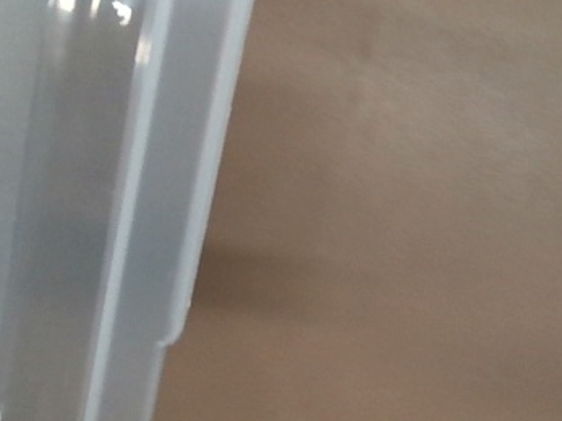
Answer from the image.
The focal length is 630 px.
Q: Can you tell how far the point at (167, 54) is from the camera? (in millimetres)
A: Roughly 169 millimetres
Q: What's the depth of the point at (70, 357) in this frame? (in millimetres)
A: Roughly 266 millimetres
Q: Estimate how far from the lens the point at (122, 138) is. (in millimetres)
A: Roughly 256 millimetres
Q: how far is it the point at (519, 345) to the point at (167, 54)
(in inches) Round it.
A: Roughly 9 inches
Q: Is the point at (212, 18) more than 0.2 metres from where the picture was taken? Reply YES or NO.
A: NO
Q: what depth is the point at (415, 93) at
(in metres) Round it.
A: Roughly 0.29 metres
